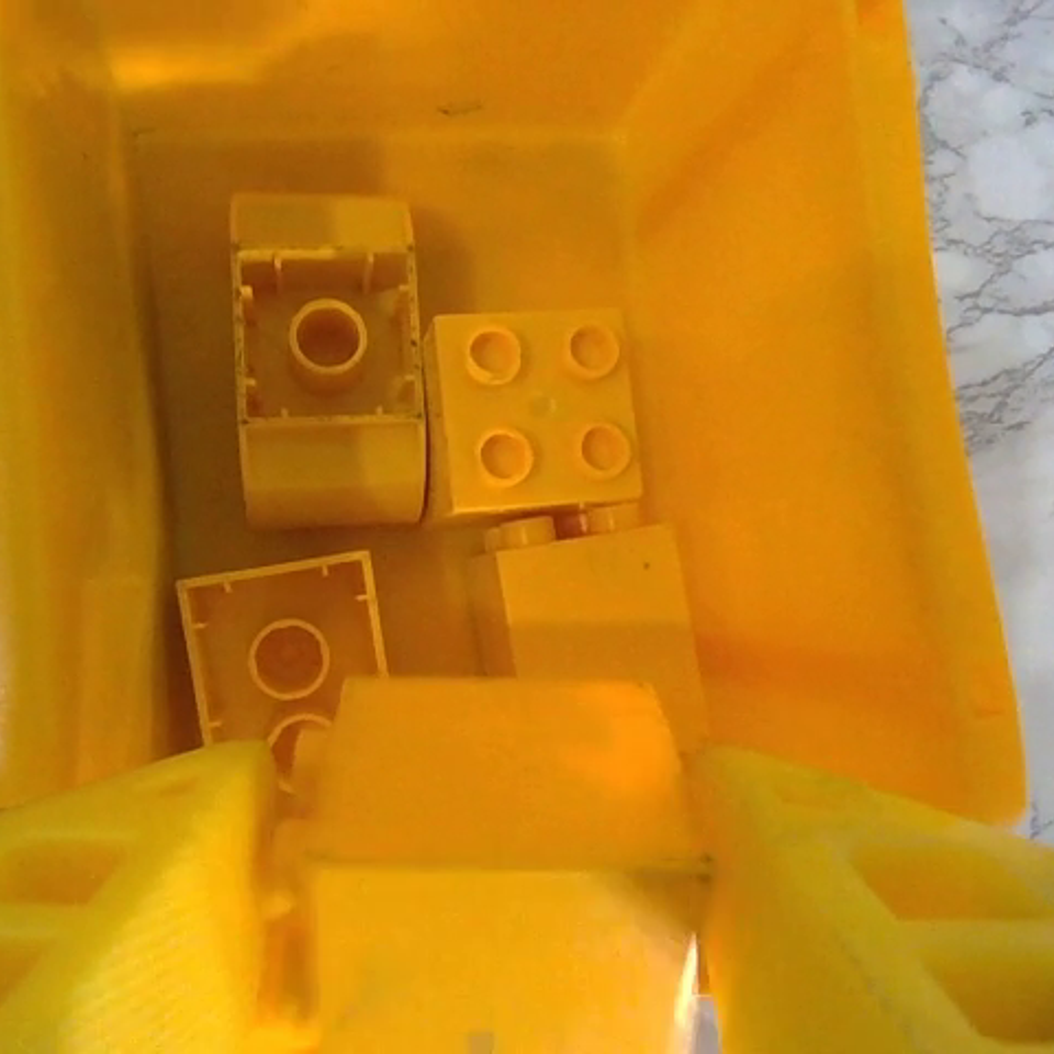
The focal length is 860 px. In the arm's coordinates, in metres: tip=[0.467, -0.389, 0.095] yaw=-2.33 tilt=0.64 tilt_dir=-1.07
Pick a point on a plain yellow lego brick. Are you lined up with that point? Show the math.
Plain yellow lego brick: at (503, 769)
Where the gripper would land if lowered straight down: (486, 791)
Offset right in the image ≈ 0.000 m
Offset up in the image ≈ 0.004 m
Image right, in the arm's axes = (cos(yaw), sin(yaw)) = (cos(-2.33), sin(-2.33)) = (-0.688, -0.725)
Image up, in the arm's axes = (-sin(yaw), cos(yaw)) = (0.725, -0.688)
Move = offset right × image right + offset up × image up = 0.000 × (-0.688, -0.725) + 0.004 × (0.725, -0.688) = (0.003, -0.003) m
Goal = tip + move = (0.467, -0.389) + (0.003, -0.003) = (0.470, -0.392) m
Distance to move = √(0.003² + (-0.003)²) = 0.004 m
Lined up (within 0.02 m)? 0.004 < 0.02, so yes
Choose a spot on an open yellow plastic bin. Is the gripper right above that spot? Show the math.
Open yellow plastic bin: at (800, 440)
Where the gripper would land if lowered straight down: (486, 791)
Offset right in the image ≈ 0.055 m
Offset up in the image ≈ 0.047 m
Image right, in the arm's axes = (cos(yaw), sin(yaw)) = (cos(-2.33), sin(-2.33)) = (-0.688, -0.725)
Image up, in the arm's axes = (-sin(yaw), cos(yaw)) = (0.725, -0.688)
Move = offset right × image right + offset up × image up = 0.055 × (-0.688, -0.725) + 0.047 × (0.725, -0.688) = (-0.004, -0.072) m
Goal = tip + move = (0.467, -0.389) + (-0.004, -0.072) = (0.463, -0.461) m
Distance to move = √((-0.004)² + (-0.072)²) = 0.072 m
Lined up (within 0.02 m)? 0.072 ≥ 0.02, so no
